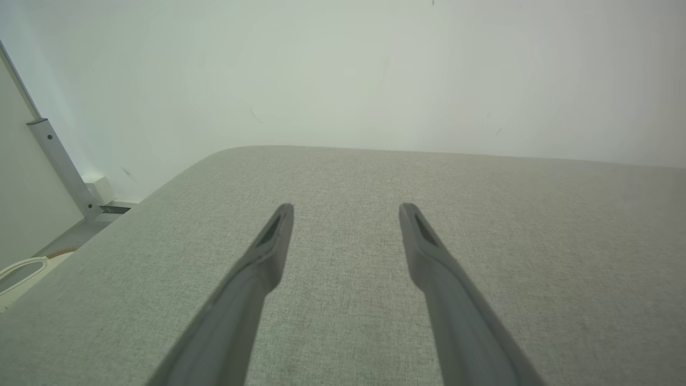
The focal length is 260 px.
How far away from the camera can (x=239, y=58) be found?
0.585 metres

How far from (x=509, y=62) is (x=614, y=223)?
0.404m

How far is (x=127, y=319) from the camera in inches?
8.13

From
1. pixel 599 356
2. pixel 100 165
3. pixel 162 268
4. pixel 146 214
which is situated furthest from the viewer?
pixel 100 165

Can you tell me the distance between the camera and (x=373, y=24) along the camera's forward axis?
522 millimetres

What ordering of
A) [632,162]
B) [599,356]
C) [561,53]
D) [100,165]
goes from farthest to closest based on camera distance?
1. [100,165]
2. [632,162]
3. [561,53]
4. [599,356]

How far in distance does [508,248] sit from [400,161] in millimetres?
218

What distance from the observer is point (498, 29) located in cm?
49.7

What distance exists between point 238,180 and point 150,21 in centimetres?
51.5

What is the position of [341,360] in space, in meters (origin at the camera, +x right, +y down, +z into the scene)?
(-0.001, 0.109, 0.179)

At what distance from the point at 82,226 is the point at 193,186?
2.189 feet

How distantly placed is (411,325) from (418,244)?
138 mm

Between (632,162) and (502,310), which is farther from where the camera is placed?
(632,162)

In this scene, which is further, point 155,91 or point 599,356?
point 155,91

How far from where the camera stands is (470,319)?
62 millimetres

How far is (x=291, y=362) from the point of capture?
0.179 m

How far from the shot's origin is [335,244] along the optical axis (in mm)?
258

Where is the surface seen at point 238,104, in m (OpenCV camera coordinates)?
(-0.260, -0.250, 0.639)

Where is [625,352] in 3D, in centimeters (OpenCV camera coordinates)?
(20.1, 10.5, 17.0)

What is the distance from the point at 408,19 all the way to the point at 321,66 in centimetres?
20.0

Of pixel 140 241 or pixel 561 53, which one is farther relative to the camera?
pixel 561 53

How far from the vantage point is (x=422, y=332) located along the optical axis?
19.0cm

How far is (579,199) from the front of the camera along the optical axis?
31.6 centimetres
